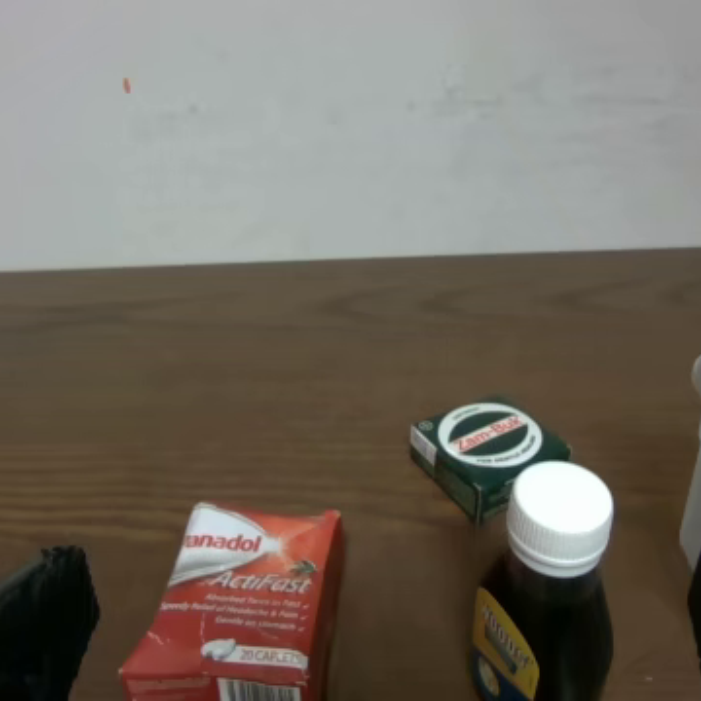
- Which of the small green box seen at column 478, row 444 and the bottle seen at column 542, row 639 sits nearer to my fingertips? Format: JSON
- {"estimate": "bottle"}
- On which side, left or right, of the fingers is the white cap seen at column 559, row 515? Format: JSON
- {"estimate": "right"}
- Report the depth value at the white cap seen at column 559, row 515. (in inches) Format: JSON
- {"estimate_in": 7}
